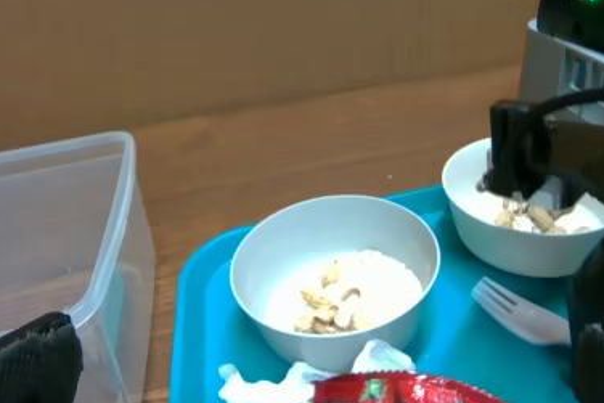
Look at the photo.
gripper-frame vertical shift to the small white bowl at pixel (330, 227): down 5.0 in
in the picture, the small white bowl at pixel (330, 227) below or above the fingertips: above
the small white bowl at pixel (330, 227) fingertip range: 10.3 in
